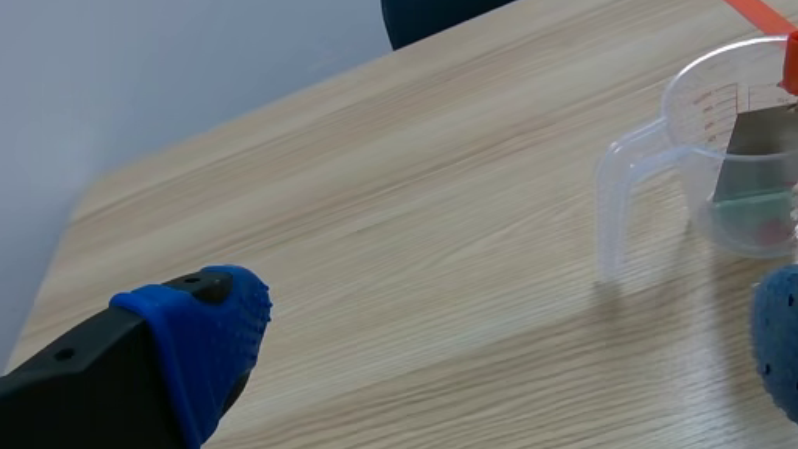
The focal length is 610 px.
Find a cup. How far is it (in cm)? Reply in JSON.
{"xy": [761, 221], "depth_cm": 29.4}
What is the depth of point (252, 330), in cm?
10.6
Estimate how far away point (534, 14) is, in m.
0.570
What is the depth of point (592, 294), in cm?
34.3
